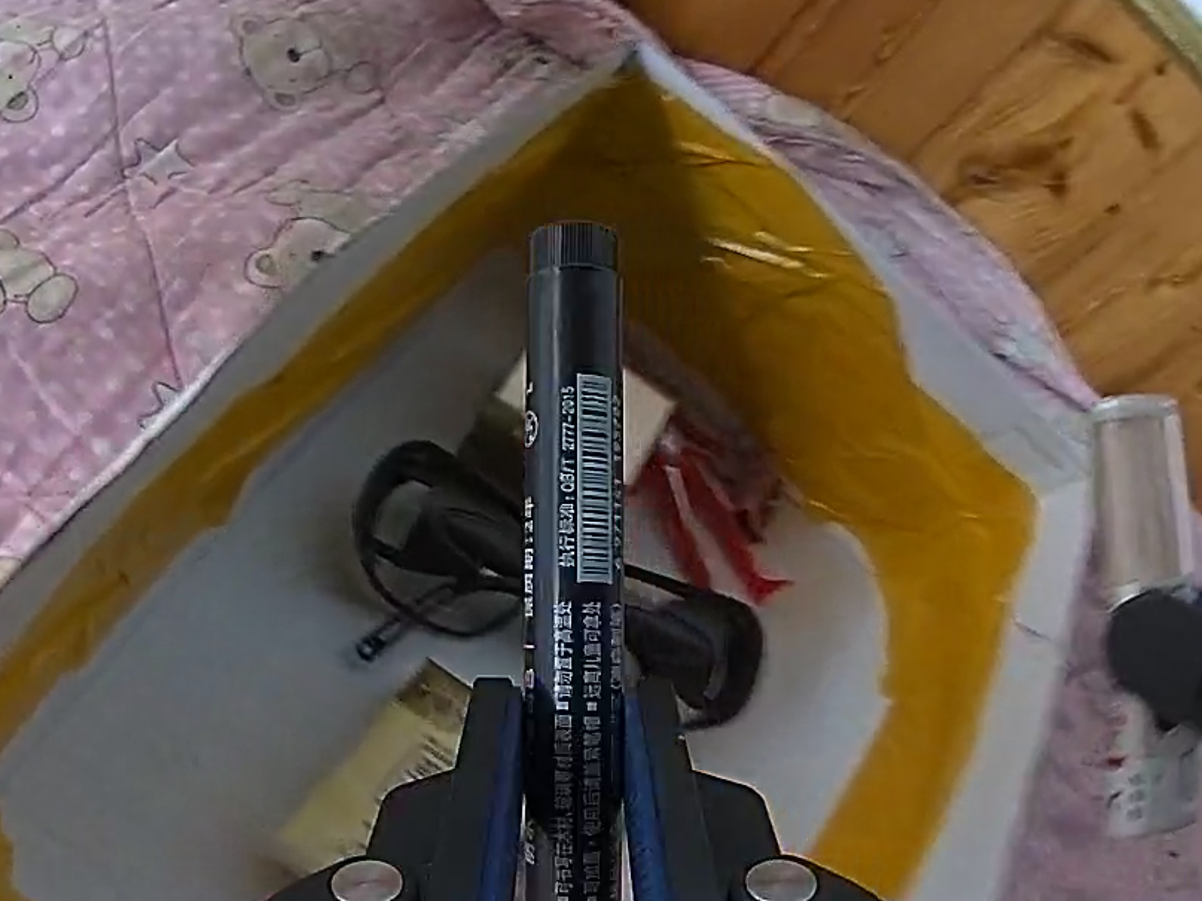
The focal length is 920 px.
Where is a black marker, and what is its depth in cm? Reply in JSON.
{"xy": [569, 635], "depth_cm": 12.1}
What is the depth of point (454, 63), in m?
0.410
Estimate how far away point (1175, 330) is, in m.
0.423
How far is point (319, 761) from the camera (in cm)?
25.8
